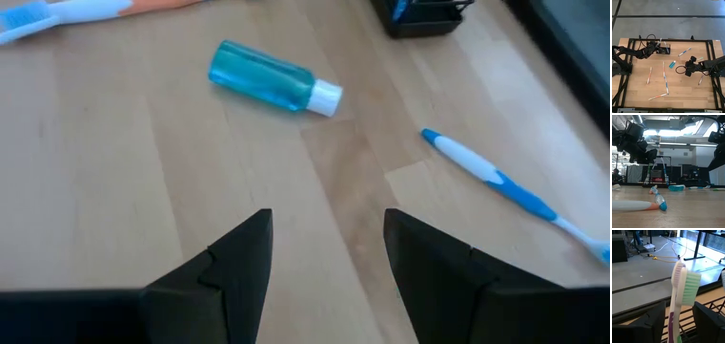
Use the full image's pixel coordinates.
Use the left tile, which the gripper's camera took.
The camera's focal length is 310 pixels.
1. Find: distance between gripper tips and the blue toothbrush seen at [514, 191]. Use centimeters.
19.3 cm
